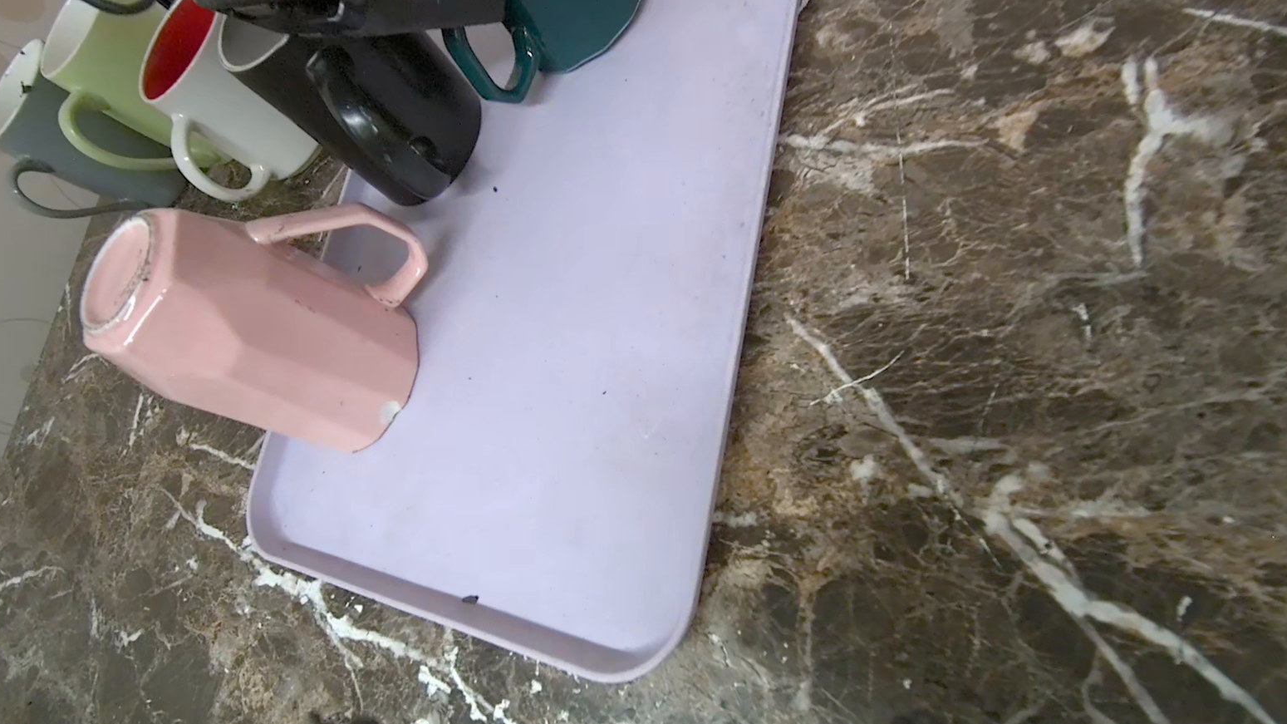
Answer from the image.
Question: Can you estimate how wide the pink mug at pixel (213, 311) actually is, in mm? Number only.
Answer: 84

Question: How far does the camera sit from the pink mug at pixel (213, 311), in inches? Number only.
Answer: 8.4

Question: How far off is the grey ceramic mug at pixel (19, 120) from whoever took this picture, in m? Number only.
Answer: 0.385

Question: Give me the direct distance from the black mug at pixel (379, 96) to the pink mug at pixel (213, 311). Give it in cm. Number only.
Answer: 11.8

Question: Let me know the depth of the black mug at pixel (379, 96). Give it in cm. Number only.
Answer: 25.6

